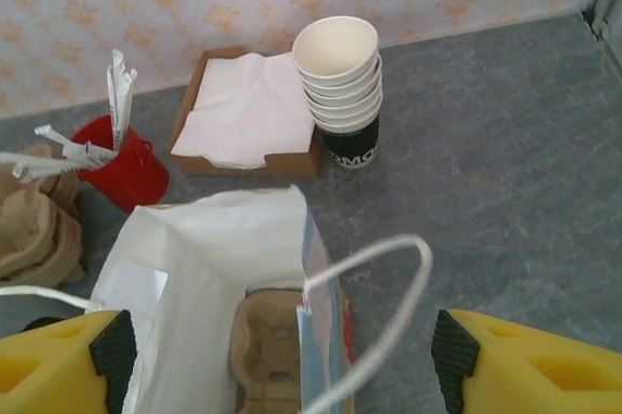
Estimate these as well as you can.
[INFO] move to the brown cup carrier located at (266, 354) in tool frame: 0.6 inches left / 11.4 inches down / 9.4 inches forward
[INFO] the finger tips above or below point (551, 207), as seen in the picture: below
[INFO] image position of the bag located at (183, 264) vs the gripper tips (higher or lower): higher
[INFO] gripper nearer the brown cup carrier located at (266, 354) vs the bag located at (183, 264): the bag
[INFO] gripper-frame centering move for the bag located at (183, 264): 3.0 inches left / 5.5 inches down
